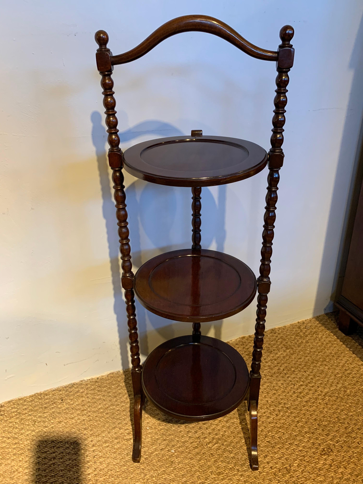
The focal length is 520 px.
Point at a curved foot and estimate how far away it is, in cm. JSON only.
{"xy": [253, 435], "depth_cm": 111.3}
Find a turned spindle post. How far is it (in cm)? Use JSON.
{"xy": [121, 222], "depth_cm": 95.3}
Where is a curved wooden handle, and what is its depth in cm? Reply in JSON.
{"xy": [193, 26], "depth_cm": 81.5}
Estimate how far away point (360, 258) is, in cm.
133.8
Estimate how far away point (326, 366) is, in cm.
134.2
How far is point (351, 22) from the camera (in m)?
1.13
